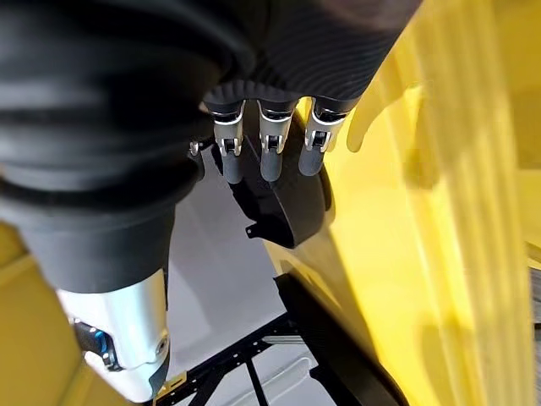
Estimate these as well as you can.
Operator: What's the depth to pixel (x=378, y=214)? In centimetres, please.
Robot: around 17.4 cm
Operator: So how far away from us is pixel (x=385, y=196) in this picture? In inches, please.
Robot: around 6.3 in
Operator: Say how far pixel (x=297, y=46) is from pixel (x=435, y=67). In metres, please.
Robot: around 0.068 m
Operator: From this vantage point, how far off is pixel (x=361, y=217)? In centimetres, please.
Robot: around 19.6 cm
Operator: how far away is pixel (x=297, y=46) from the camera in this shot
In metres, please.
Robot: around 0.068 m
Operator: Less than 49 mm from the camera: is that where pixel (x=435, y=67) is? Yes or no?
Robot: no
